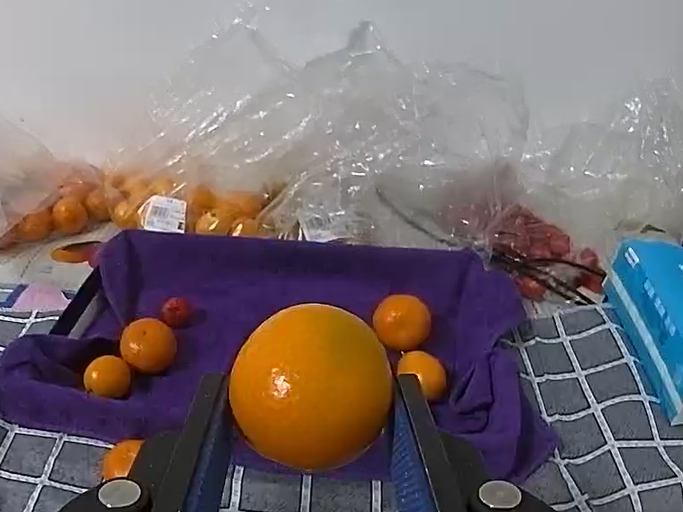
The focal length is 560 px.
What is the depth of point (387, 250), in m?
0.472
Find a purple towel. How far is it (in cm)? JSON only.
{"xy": [299, 285], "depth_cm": 47.8}
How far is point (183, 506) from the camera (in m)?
0.076
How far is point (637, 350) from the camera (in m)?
0.379
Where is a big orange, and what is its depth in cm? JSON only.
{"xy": [311, 397], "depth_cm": 10.0}
